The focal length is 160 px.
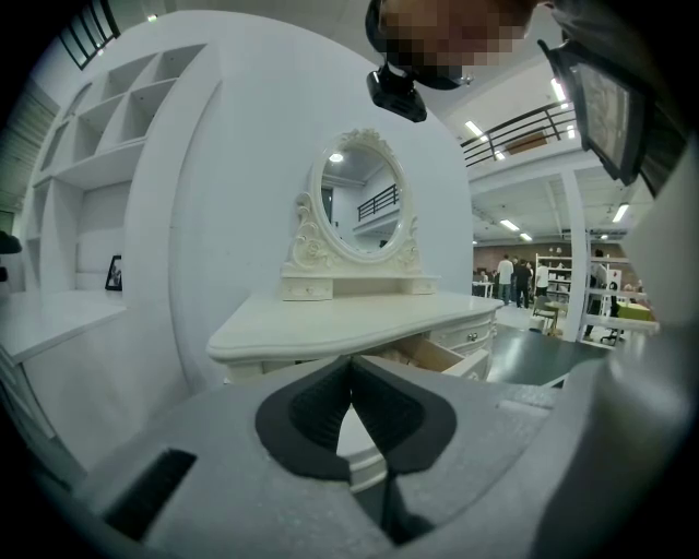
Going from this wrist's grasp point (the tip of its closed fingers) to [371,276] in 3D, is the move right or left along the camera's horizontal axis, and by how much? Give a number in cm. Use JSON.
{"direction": "right", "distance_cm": 7.6}

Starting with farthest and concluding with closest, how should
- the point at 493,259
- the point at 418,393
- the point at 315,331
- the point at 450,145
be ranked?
the point at 493,259 > the point at 450,145 > the point at 315,331 > the point at 418,393

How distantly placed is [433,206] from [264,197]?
964 millimetres

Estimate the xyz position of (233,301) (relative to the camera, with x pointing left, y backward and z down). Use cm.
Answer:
(46.3, -57.0, 9.6)

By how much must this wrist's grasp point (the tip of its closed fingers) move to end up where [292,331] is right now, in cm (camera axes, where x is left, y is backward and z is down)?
(11.5, -17.8, 4.6)

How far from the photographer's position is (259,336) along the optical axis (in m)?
0.25

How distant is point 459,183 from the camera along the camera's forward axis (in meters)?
1.11

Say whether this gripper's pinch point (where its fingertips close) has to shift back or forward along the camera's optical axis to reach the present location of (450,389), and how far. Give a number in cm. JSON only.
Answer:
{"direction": "back", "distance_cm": 5.4}

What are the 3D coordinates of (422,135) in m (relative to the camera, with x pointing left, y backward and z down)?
(-0.517, -0.916, -1.025)

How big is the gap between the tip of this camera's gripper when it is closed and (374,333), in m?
0.20

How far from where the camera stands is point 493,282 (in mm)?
5619

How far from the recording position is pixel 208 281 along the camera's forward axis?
0.53 meters

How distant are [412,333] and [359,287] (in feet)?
1.28

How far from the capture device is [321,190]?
0.66 metres

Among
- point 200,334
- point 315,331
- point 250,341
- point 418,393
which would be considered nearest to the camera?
point 418,393

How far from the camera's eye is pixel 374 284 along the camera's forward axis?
0.75 m

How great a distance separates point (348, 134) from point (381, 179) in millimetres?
283

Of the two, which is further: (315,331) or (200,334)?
(200,334)

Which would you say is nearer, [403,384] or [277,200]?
[403,384]

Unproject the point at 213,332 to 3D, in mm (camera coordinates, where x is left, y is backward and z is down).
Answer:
(553, -538, 222)

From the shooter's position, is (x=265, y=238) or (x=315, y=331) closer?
(x=315, y=331)

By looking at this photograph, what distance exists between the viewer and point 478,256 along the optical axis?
6.01 metres

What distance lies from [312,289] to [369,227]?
1.427 feet

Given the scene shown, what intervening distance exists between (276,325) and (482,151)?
4.77 m

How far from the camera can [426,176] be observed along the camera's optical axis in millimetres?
927

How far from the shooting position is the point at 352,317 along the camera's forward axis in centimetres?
39.1

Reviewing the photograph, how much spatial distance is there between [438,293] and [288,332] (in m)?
0.78
